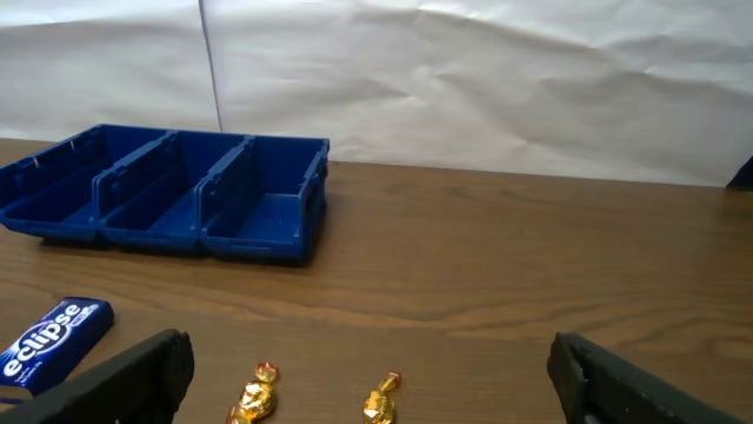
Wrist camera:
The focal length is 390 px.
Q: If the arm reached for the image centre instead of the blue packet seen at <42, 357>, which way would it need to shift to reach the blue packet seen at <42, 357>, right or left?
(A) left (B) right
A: (A) left
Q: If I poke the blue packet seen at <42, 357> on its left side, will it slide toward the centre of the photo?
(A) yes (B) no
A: (A) yes
